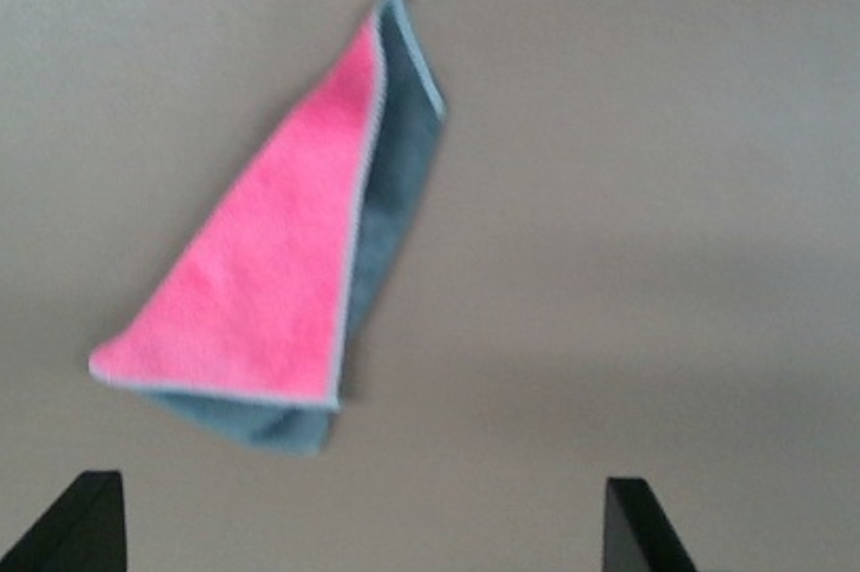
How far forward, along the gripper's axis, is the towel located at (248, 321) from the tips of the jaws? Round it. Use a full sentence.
Counting only the direction the gripper points, the towel located at (248, 321) is ahead of the jaw tips by 11 in.
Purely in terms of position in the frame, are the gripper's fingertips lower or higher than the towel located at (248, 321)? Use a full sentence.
The gripper's fingertips are lower in the frame.
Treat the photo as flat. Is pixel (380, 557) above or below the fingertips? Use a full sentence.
Pixel (380, 557) appears below the fingertips in the photo.
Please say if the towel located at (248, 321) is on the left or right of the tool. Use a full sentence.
The side of the gripper that the towel located at (248, 321) is on is the left.
